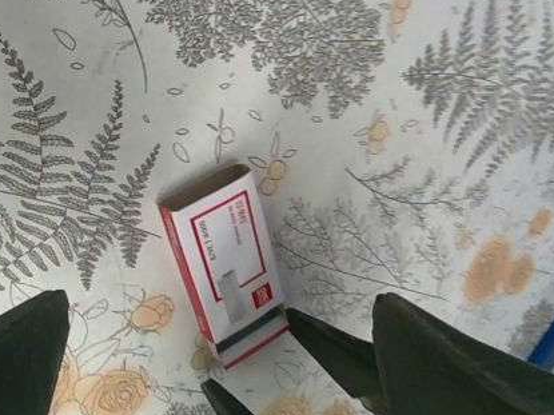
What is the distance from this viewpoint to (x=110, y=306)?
220 millimetres

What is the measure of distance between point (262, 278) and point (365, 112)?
90 mm

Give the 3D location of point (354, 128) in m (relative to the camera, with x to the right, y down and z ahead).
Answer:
(0.035, -0.036, 0.270)

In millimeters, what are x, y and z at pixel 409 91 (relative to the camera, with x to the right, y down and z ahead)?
(63, -55, 284)

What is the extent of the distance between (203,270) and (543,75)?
0.241 m

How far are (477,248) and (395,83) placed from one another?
0.139 meters

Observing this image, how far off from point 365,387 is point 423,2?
176mm

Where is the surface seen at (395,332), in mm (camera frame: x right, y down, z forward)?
(27, 28, 131)

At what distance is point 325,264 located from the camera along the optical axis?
0.287 metres

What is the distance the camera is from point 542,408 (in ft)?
0.256

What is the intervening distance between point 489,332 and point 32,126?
1.115 feet

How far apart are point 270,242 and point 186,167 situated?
0.164 feet

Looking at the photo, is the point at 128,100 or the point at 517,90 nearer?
the point at 128,100

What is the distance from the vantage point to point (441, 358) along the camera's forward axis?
0.105 meters

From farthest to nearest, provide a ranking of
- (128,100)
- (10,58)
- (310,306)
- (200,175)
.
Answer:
(310,306) → (200,175) → (128,100) → (10,58)

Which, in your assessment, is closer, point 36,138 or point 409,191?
point 36,138

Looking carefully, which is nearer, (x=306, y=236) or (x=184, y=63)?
(x=184, y=63)

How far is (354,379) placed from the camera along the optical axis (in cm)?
25.8

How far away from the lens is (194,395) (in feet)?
0.857

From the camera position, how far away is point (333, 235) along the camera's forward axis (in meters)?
0.284

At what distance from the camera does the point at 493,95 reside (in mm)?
325

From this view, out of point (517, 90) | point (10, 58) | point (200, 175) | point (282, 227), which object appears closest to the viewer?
point (10, 58)

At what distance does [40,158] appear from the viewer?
187mm
